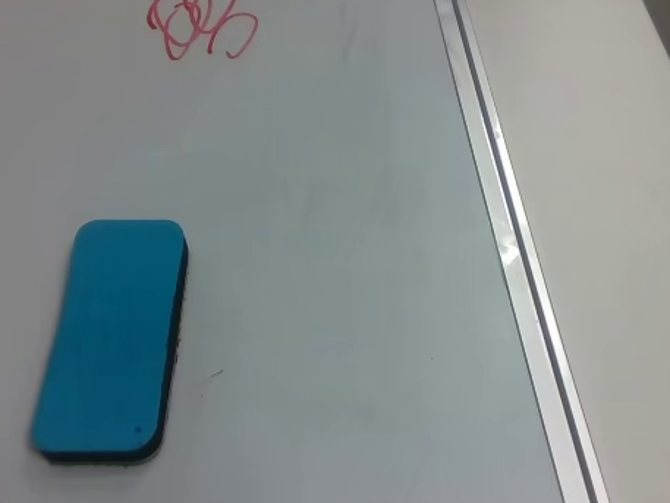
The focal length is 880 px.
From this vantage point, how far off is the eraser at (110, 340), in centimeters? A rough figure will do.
roughly 41 centimeters
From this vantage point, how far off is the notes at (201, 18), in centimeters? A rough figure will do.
roughly 57 centimeters
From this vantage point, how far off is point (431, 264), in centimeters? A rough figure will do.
roughly 45 centimeters
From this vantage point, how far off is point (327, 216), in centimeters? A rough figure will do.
roughly 47 centimeters
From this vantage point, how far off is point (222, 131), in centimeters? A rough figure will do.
roughly 51 centimeters
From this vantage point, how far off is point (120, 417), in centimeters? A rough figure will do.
roughly 38 centimeters
